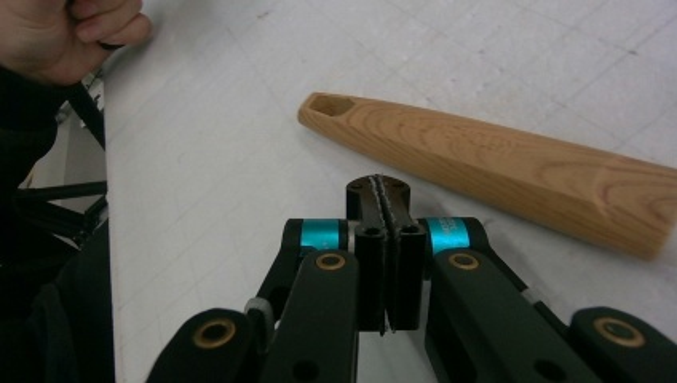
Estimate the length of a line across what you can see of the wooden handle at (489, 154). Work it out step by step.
Actual span ≈ 2.0 cm
Endpoints: (479, 199), (497, 126)
Span in the image = √((497 - 479)² + (199 - 126)²) = 75 px
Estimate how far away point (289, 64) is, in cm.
18.0
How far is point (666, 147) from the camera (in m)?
0.086
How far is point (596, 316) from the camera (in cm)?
5.3
